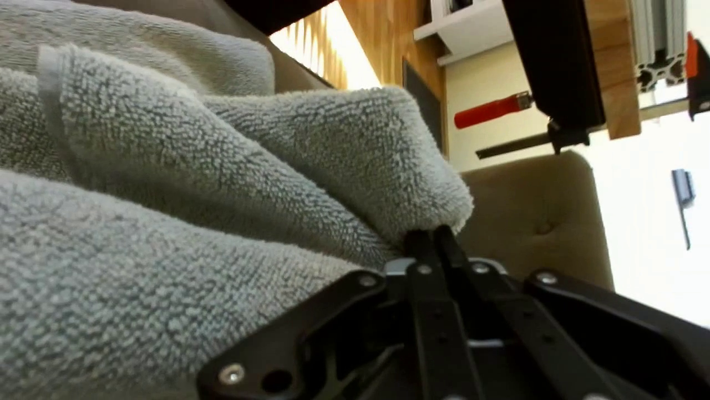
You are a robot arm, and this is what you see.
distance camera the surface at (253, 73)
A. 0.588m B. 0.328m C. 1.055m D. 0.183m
B.
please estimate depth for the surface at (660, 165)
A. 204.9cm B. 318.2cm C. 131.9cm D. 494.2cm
A.
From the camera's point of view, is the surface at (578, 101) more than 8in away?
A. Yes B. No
A.
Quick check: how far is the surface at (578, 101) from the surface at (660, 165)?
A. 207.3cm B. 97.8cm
A.
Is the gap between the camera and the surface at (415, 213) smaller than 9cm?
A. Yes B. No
B.
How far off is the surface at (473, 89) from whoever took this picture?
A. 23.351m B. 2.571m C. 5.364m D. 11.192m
B.
